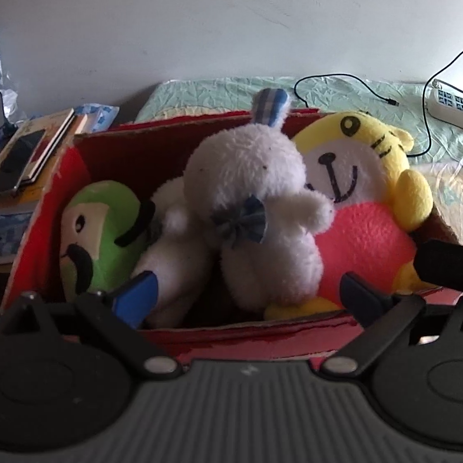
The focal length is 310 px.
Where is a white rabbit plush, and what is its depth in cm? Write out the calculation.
Pixel: (245, 174)
Edge pixels: (228, 129), (300, 303)
Span in pixels = √((300 - 228)² + (303 - 129)²) = 188 px
True span ≈ 11.4 cm
Distance = focal length · true span / span in pixels = 310 · 11.4 / 188 = 18.8 cm
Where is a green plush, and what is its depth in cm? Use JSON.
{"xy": [105, 221], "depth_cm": 19.8}
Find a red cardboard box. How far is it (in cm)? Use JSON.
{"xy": [140, 156], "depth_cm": 27.5}
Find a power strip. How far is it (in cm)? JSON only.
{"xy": [445, 105], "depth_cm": 49.8}
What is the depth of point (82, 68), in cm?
58.6
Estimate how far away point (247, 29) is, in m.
0.555
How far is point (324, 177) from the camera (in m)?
0.208
